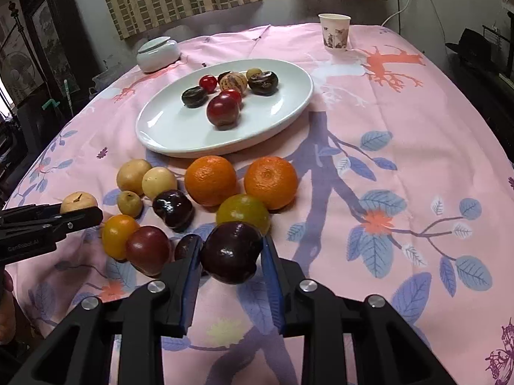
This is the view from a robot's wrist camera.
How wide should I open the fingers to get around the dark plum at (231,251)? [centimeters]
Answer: 3 centimeters
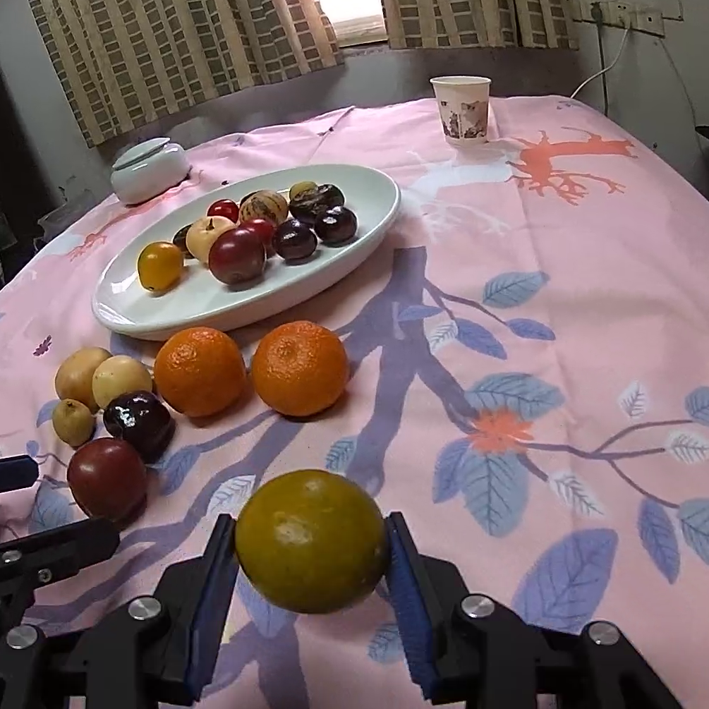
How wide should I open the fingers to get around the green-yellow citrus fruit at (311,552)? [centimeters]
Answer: 4 centimeters
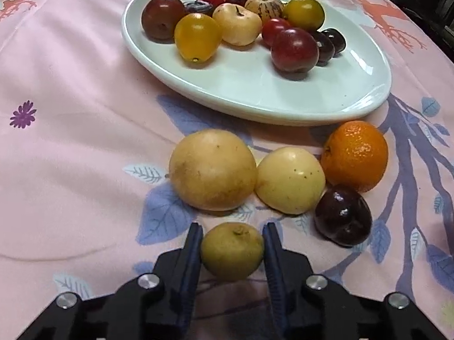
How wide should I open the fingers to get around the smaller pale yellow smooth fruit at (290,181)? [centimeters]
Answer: 4 centimeters
